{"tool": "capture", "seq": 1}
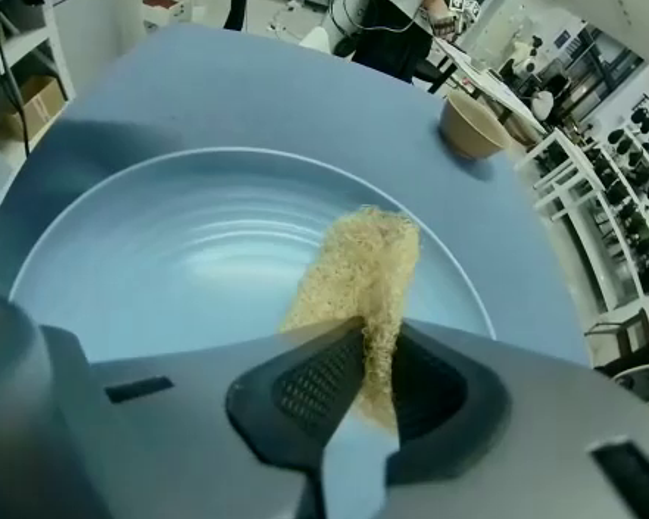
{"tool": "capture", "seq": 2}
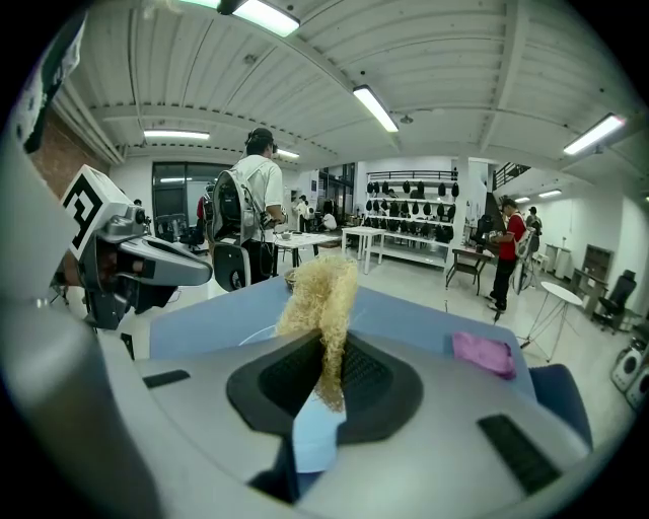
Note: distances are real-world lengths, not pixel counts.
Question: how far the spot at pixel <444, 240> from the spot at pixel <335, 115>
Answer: 306.7 centimetres

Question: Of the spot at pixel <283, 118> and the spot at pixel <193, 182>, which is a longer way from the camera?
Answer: the spot at pixel <193, 182>

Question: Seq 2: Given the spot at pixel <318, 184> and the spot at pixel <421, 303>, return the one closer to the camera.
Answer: the spot at pixel <421, 303>

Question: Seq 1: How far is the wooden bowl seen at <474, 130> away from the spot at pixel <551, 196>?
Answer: 216.9 centimetres

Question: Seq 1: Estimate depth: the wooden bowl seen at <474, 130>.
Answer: 18.1 centimetres

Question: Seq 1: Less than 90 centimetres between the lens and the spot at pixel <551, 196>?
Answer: no

